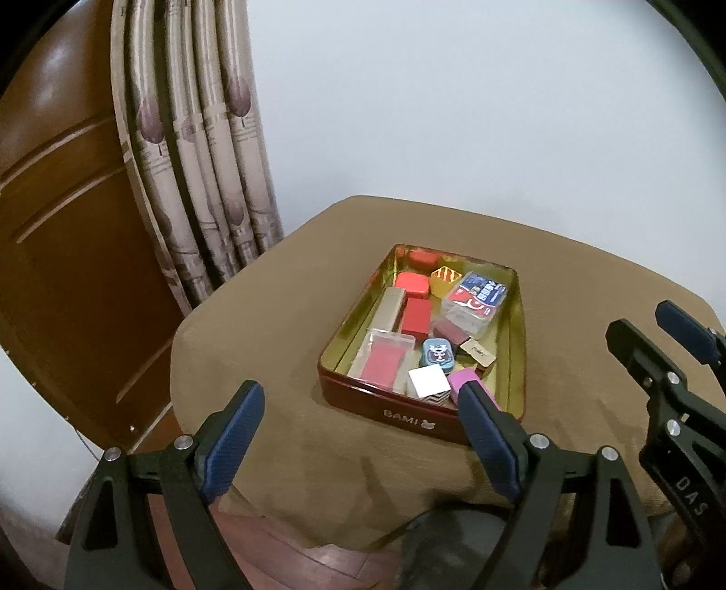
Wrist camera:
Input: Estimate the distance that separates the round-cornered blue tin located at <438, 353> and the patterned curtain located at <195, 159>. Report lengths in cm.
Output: 74.6
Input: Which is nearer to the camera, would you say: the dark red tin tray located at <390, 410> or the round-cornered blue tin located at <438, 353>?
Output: dark red tin tray
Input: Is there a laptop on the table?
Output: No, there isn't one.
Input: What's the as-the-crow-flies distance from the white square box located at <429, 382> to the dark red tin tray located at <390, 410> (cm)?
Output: 4.1
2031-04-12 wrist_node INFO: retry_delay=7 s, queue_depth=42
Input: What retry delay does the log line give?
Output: The log line gives a retry delay of 7 s.
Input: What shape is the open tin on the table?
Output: The open tin is rectangular with rounded corners.
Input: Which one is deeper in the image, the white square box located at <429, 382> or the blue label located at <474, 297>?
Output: blue label
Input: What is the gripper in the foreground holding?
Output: The gripper isn't holding anything; its jaws are open and empty.
